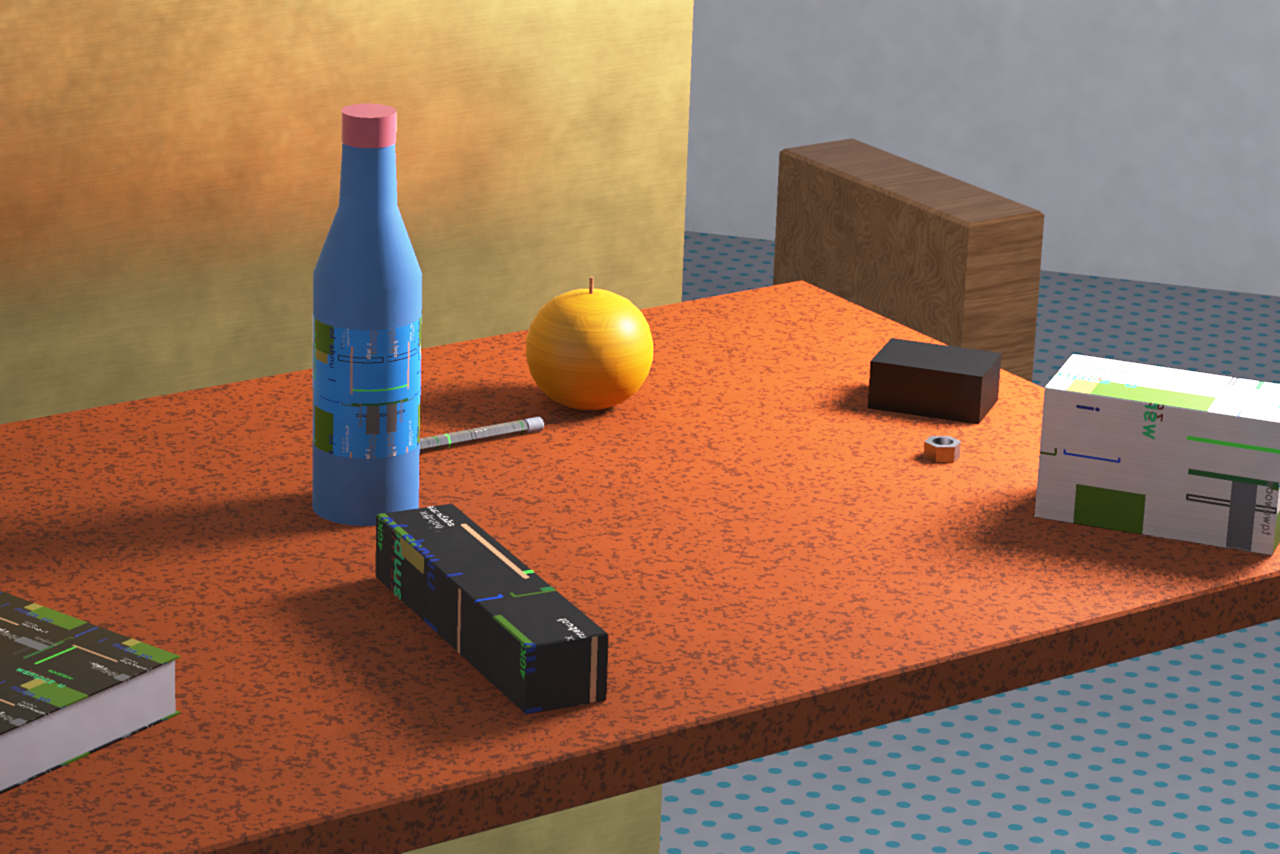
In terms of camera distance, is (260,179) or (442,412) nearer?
(442,412)

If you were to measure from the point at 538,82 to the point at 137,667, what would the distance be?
84.2 centimetres

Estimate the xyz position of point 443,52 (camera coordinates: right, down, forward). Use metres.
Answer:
(-0.133, -0.253, 2.428)

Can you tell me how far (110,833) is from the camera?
5.367 ft

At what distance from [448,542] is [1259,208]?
3141 millimetres

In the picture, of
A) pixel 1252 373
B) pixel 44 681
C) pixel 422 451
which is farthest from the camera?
pixel 1252 373

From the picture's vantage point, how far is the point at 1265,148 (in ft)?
15.856

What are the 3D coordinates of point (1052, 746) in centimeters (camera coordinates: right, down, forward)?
(40.1, 31.1, 349.3)

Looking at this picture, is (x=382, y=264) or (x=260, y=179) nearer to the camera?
(x=382, y=264)

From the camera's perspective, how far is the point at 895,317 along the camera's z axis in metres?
3.817

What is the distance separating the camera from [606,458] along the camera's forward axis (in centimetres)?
211.9

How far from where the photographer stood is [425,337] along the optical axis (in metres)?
2.490

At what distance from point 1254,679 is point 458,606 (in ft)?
6.474

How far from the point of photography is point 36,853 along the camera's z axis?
161.4cm

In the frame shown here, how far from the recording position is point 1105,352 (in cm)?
464.0

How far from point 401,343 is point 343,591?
5.90 inches

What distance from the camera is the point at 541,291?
2535 millimetres
